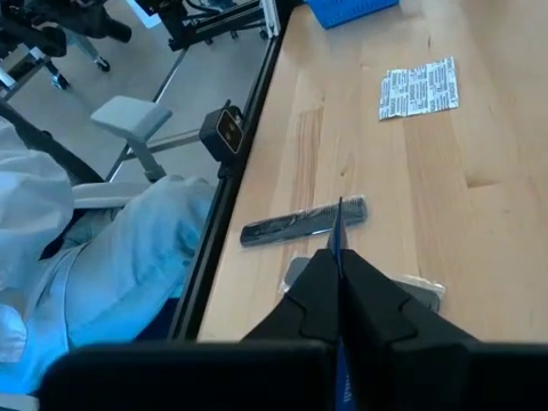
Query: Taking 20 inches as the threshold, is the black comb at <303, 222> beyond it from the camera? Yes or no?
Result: no
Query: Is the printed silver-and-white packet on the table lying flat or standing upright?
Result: Lying flat
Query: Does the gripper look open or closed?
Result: The gripper looks closed, with its jaws together.
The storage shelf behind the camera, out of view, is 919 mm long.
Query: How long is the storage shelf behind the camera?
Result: 919 mm
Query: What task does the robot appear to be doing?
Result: Handling small packaged items on a table
